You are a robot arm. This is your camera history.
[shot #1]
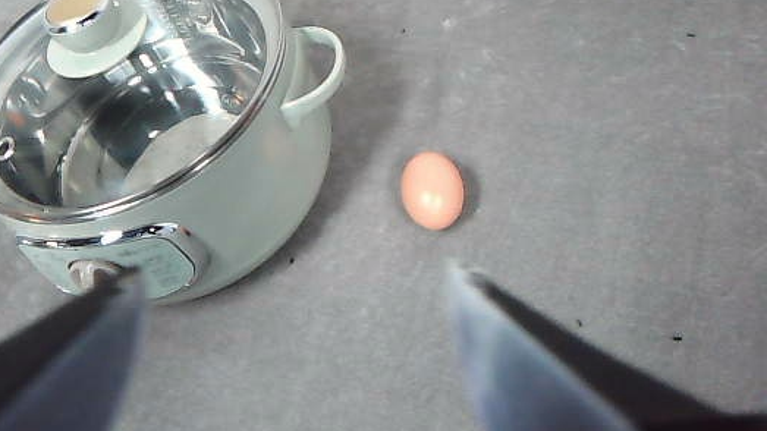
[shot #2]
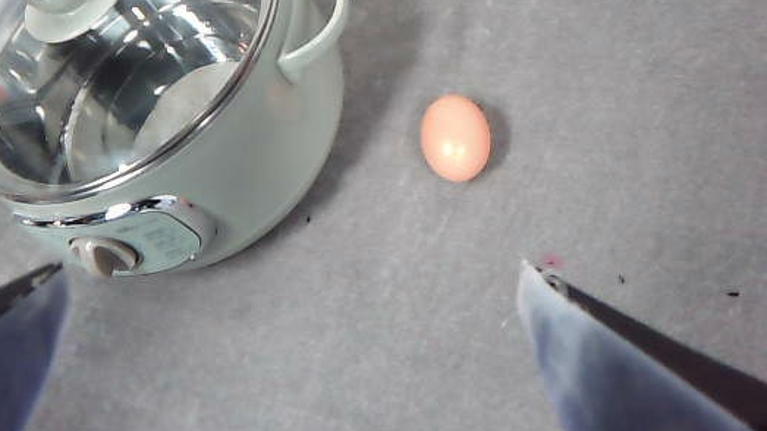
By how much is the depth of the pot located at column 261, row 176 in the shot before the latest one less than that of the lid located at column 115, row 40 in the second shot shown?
8.5 cm
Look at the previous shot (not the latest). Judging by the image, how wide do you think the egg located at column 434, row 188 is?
4.5 cm
